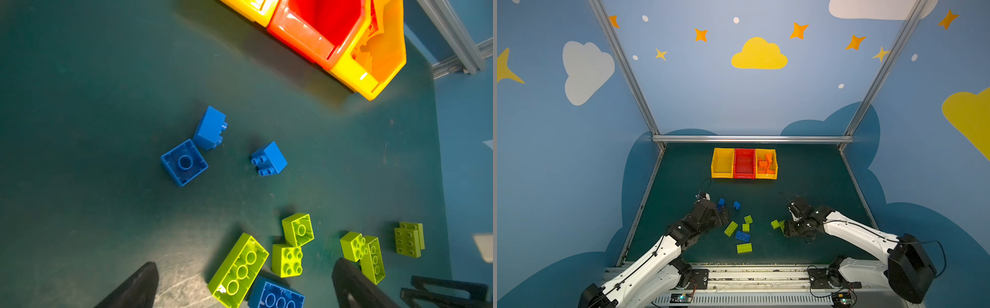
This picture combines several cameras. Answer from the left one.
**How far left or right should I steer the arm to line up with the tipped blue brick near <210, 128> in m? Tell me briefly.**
0.030 m left, approximately.

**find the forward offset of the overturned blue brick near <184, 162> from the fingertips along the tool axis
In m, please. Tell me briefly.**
Estimated 0.091 m.

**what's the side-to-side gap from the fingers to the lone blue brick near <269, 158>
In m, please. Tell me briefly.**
Estimate: 0.031 m right.

